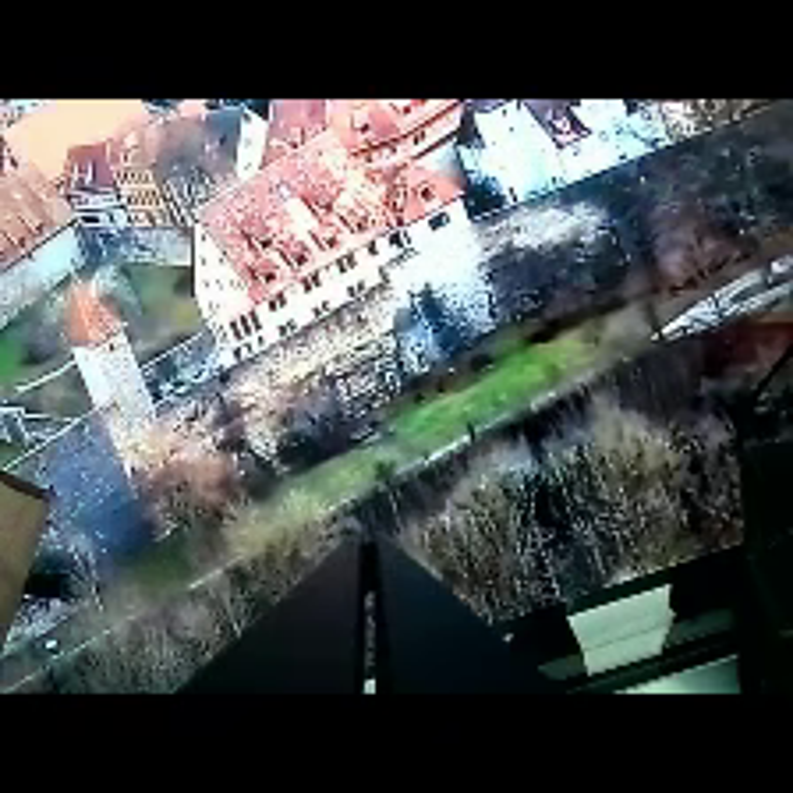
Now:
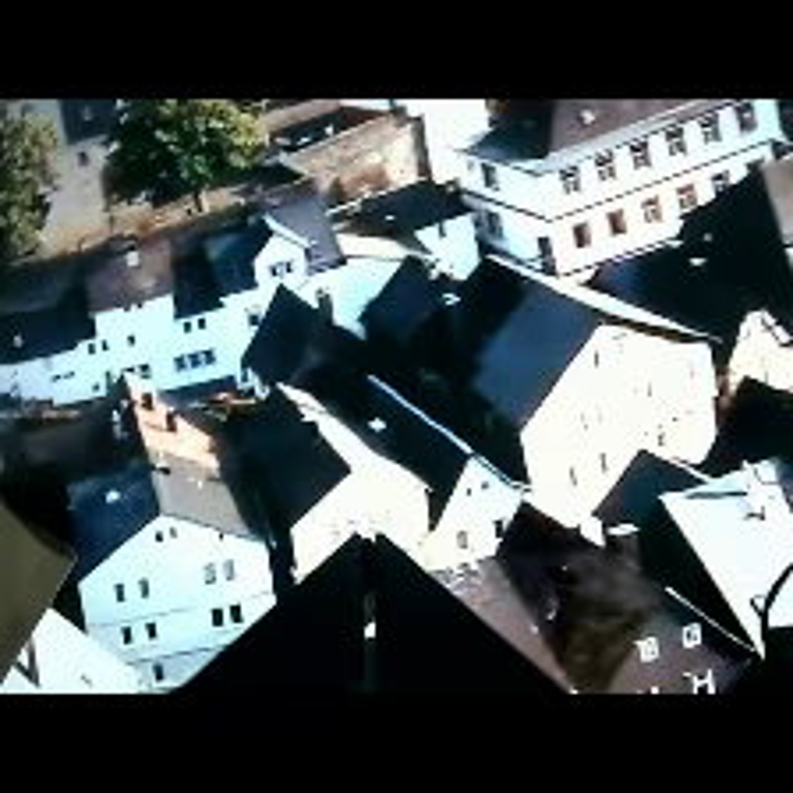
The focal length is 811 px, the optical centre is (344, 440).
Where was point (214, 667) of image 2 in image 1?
on the gripper
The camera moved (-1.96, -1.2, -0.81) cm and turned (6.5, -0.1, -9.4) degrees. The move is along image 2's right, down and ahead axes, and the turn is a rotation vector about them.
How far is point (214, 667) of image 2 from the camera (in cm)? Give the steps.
Match in image 1: it moves with the camera, so can't triangulate
Depth by eye ≈ 10.8 cm
